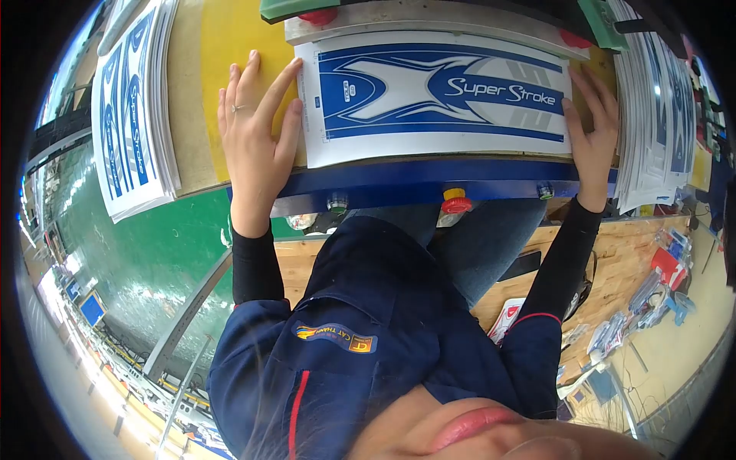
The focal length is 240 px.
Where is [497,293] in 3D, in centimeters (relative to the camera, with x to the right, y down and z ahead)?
(37.7, 19.5, 68.8)

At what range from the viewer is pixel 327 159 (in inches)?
8.70

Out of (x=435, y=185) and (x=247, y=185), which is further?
(x=435, y=185)

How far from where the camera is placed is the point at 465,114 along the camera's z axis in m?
0.20

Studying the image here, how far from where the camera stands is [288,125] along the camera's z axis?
0.19m

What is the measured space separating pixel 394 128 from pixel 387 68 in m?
0.06

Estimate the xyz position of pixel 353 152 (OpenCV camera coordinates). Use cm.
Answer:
(-2.9, -7.8, 21.9)

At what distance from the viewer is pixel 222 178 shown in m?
0.23

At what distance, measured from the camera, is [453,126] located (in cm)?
20.7

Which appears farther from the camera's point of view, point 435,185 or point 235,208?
point 435,185

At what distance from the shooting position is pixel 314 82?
0.18 m

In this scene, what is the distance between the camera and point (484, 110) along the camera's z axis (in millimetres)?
197

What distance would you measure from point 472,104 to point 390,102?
0.08 m

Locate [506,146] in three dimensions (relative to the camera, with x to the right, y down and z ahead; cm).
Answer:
(13.3, -9.4, 21.5)

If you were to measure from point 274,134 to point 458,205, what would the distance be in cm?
23.2

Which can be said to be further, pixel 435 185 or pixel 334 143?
pixel 435 185

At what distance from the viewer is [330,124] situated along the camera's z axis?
20.7 cm

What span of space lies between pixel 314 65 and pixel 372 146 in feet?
0.34

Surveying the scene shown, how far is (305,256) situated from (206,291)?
0.940 ft

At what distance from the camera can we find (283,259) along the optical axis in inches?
24.06

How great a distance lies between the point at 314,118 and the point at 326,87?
3.3cm
